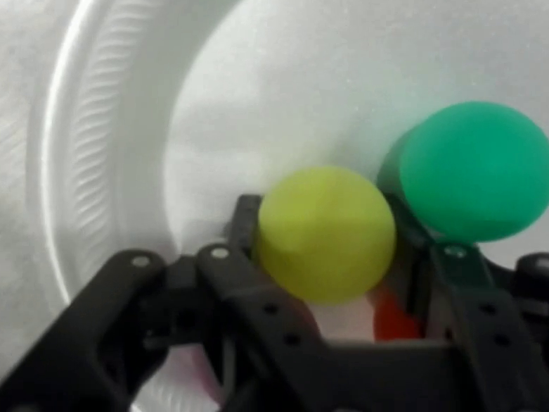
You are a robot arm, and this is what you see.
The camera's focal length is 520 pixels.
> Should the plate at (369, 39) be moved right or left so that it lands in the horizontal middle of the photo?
Left.
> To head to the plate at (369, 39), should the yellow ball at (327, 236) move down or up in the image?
Up.
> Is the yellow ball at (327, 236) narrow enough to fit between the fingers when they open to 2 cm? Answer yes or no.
No.
